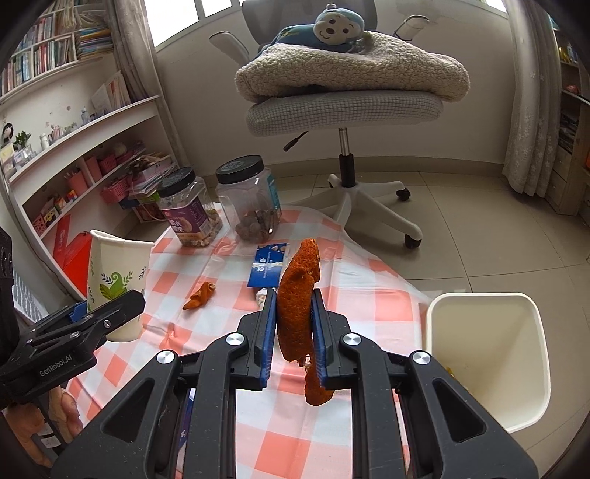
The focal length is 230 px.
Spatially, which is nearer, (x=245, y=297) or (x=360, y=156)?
(x=245, y=297)

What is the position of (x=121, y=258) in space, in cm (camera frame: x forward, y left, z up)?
(12.1, 11.8, -1.2)

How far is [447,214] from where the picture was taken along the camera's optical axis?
2.610 ft

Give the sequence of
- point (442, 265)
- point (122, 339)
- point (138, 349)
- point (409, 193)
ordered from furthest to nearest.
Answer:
point (409, 193), point (442, 265), point (138, 349), point (122, 339)

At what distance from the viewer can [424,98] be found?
1.152 ft

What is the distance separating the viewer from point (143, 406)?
0.045 meters

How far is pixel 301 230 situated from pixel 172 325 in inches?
12.31

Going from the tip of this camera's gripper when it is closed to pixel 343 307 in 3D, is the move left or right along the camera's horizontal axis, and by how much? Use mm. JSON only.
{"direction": "right", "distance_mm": 67}

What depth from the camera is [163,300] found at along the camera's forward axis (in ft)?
1.273

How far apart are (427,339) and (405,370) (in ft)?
0.764

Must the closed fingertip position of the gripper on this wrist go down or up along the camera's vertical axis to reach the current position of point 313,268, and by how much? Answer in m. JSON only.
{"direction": "up", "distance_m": 0.023}

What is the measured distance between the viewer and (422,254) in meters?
0.678

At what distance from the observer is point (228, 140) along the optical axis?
1213mm

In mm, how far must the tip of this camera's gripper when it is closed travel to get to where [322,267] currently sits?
251

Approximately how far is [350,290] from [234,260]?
0.230 meters

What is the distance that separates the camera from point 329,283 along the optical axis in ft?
1.140

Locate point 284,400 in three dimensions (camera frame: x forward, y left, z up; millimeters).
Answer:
(224, 12, -192)

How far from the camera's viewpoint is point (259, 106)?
0.422 metres

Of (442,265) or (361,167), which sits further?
(361,167)

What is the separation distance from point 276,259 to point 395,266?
45.3 centimetres

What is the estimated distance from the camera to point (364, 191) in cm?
78.9

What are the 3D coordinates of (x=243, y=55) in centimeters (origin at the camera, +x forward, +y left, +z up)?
(52.9, 16.4, 58.7)

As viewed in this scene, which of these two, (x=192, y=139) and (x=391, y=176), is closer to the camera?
(x=391, y=176)

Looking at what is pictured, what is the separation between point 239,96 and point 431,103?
1020mm

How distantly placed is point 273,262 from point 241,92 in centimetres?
38.4

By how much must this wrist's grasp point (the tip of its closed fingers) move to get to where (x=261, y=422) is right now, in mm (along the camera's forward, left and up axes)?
(76, 40, -179)

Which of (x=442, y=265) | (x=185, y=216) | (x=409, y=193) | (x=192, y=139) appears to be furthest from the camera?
(x=192, y=139)
